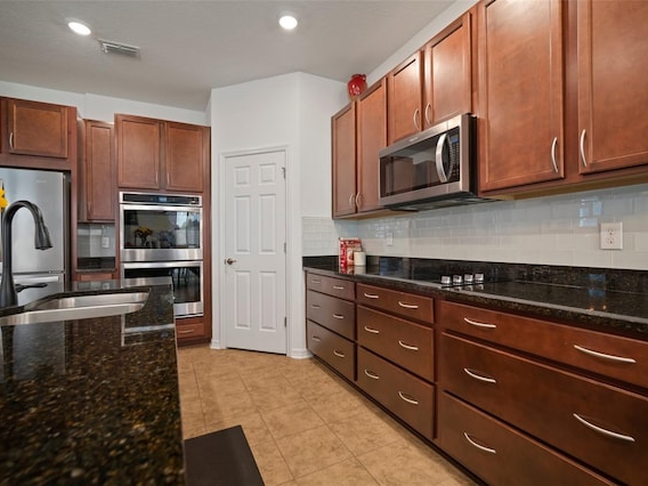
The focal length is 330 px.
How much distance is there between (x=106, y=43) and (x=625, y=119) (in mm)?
3555

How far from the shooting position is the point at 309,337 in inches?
126

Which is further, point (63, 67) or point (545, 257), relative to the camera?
point (63, 67)

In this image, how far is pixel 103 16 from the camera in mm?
2505

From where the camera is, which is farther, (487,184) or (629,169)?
(487,184)

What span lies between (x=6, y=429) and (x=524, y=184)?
6.09 ft

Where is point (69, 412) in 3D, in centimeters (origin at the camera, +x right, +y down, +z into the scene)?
(-34, 22, 45)

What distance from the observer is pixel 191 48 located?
9.55ft

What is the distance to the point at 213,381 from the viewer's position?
107 inches

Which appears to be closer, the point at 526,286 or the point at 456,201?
the point at 526,286

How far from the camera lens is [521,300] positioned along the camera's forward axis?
1271mm

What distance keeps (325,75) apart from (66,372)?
11.1ft

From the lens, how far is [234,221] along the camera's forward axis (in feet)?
11.5

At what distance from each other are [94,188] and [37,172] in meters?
0.48

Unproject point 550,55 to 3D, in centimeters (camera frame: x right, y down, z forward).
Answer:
(99, -82, 145)

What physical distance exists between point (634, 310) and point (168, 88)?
4.18m

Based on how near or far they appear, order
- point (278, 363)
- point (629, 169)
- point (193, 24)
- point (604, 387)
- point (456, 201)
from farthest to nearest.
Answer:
1. point (278, 363)
2. point (193, 24)
3. point (456, 201)
4. point (629, 169)
5. point (604, 387)

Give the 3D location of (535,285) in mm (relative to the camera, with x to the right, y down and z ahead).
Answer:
(1092, 221, 1705)

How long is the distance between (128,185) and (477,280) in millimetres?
3358

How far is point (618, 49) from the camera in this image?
4.03 ft

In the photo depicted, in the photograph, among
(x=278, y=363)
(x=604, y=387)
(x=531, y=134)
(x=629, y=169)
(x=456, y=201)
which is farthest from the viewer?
(x=278, y=363)

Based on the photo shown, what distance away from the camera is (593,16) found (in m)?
1.29

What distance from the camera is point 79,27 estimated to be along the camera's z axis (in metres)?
2.63
